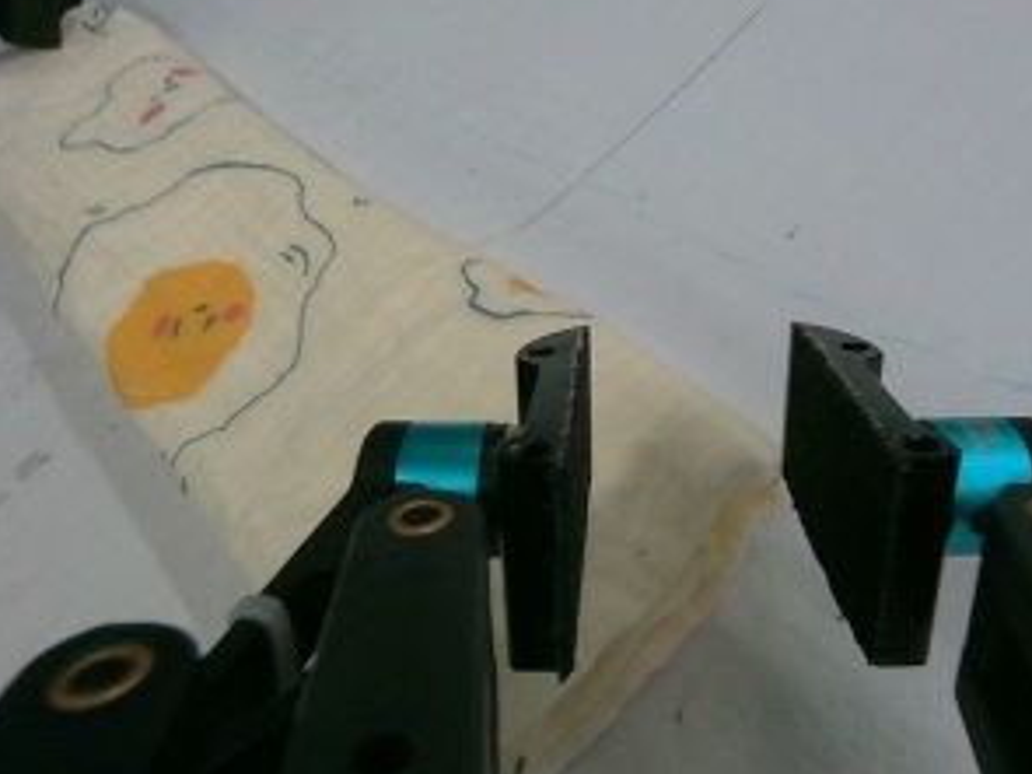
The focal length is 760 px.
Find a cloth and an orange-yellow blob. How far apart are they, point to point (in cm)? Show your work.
Cloth: pixel (285, 320), depth: about 14.9 cm
Orange-yellow blob: pixel (176, 334), depth: about 15.3 cm
Gap across the image: about 2.4 cm
Depth gap = 15.3 - 14.9 = 0.4 cm
Distance = sqrt(gap across the image^2 + depth gap^2) = sqrt(2.4^2 + 0.4^2) = 2.4 cm
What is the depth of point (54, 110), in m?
0.226
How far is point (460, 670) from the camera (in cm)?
5.1
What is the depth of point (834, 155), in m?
0.175
